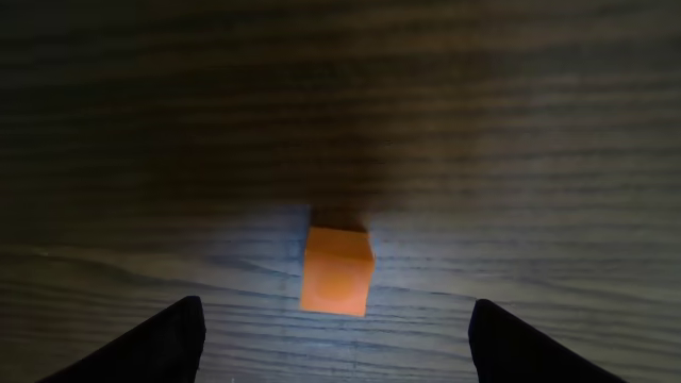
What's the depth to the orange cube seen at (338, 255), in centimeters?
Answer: 13
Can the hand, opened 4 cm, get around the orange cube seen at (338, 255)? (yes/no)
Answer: yes
